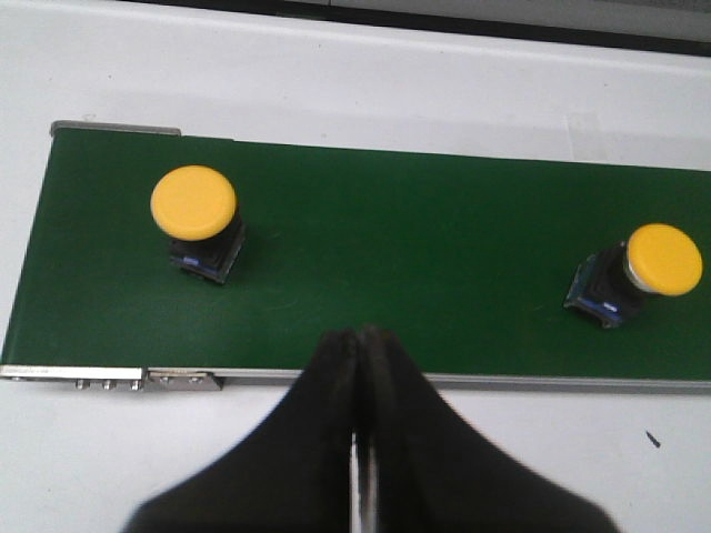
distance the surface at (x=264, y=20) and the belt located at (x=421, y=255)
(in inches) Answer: Around 10.5 inches
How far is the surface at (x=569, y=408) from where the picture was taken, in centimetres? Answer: Around 38.6 centimetres
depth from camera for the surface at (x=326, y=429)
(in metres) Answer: Around 0.078 metres
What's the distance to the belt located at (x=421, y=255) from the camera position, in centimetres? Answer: Around 34.1 centimetres
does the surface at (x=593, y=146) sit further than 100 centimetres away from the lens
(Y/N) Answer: N
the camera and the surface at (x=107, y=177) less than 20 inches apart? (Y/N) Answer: Y
